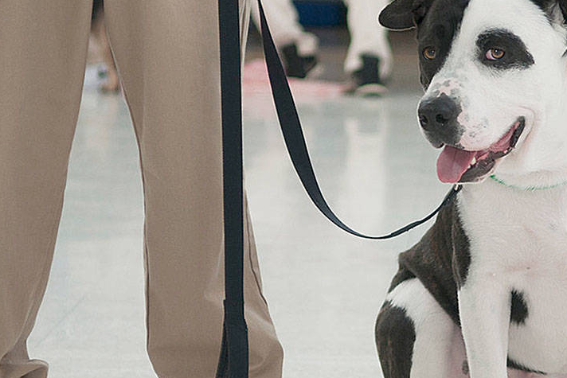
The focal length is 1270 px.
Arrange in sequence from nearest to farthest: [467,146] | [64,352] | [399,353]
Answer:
[467,146] → [399,353] → [64,352]

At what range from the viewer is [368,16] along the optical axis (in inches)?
273

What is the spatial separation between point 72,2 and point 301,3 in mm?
9579

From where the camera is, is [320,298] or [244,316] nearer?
[244,316]

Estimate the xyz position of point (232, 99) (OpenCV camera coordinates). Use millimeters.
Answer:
(-68, -119, 1701)

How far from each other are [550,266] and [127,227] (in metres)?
2.14

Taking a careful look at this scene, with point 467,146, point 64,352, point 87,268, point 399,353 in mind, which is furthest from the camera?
point 87,268

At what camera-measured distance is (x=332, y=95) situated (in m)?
6.96

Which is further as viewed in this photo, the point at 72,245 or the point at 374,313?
the point at 72,245

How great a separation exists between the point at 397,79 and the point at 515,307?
6022mm

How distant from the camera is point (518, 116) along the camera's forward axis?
1.66 m

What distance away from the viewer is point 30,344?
2.61 metres

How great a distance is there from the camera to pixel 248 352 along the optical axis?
181 cm

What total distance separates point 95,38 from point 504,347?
6.09 meters

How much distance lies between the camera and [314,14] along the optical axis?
37.0 ft

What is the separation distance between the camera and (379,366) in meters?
2.49

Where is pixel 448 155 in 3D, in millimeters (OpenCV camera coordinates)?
(220, -45, 1686)

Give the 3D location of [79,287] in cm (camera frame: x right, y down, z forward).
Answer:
(-49, 24, 306)

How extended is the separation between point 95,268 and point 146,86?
5.09 ft

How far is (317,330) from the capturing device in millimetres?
2725

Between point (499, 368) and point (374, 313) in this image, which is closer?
point (499, 368)

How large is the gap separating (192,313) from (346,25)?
382 inches

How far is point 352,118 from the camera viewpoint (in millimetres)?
6030
